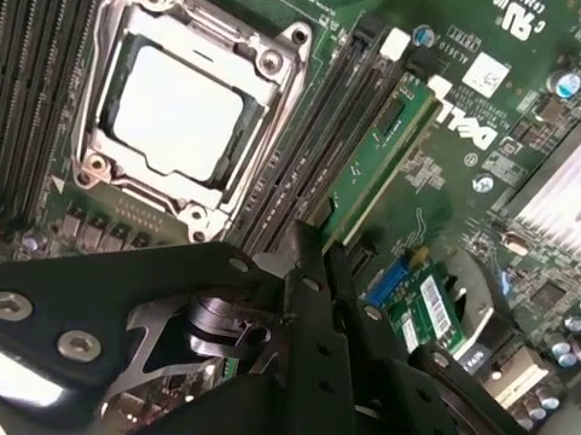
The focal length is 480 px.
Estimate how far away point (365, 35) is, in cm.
17.0
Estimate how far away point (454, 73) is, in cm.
17.6
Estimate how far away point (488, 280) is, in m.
0.16
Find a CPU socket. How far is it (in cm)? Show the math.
Position in the image: (190, 97)
Edges: (84, 89), (276, 139)
Size in pixels = sqrt((276 - 84)**2 + (139 - 89)**2) = 198 px
True size ~ 7.7 cm
Distance = focal length * true size / size in pixels = 480 * 7.7 / 198 = 18.7 cm
